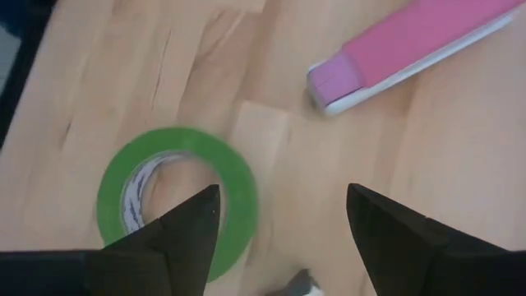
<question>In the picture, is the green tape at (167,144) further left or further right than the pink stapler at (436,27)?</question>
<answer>left</answer>
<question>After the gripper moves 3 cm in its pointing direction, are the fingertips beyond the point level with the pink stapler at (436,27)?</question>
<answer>nope</answer>
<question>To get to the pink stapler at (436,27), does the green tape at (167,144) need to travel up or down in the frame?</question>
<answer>up</answer>
